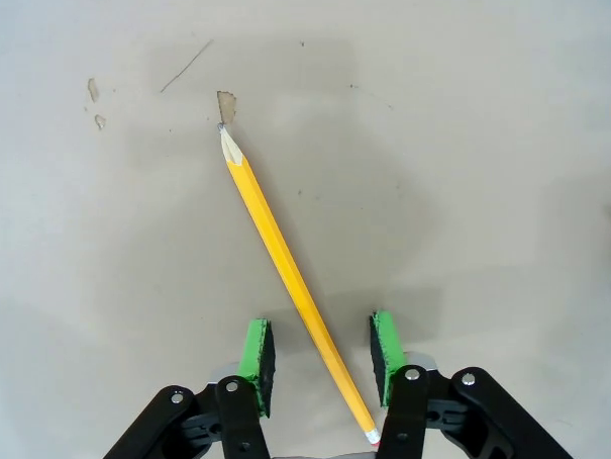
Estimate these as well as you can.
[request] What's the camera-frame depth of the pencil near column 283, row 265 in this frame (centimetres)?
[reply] 14.4 cm.
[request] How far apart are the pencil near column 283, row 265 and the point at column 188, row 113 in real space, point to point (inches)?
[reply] 2.7 in.
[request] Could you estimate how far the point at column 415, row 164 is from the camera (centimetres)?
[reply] 13.5 cm.
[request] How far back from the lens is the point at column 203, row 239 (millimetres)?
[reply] 145 mm.
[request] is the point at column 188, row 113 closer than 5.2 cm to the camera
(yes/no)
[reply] No.
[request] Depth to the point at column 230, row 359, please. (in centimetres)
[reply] 16.4 cm.
